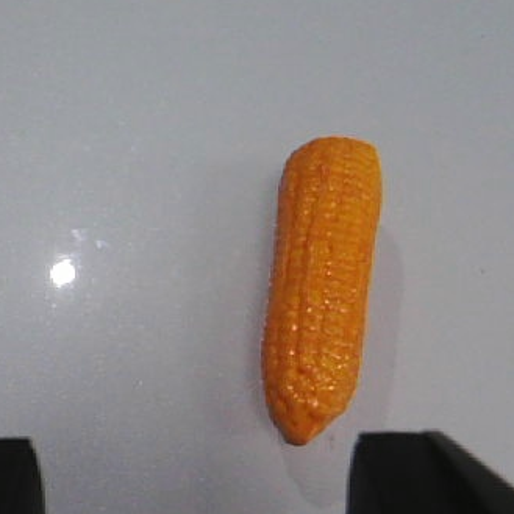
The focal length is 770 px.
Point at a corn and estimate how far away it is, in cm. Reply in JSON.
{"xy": [321, 286], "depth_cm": 29.9}
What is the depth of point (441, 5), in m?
0.426
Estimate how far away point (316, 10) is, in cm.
43.0
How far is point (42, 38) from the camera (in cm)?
43.2
